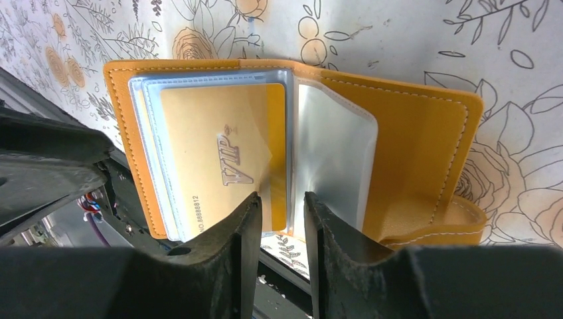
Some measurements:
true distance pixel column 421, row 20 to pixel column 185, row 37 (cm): 12.5
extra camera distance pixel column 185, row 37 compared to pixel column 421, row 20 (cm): 6.8
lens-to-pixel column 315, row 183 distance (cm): 13.8
